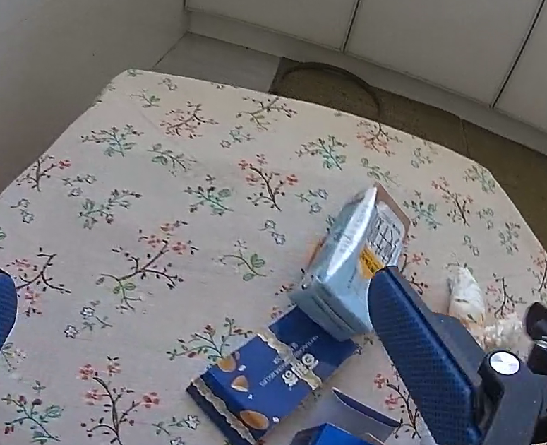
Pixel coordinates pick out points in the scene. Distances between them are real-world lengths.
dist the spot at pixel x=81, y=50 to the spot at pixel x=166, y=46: 0.377 metres
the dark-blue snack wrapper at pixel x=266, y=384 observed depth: 0.262 metres
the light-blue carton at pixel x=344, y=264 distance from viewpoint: 0.278 metres
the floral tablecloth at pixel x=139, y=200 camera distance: 0.344 metres
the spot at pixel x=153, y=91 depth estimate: 0.438 metres
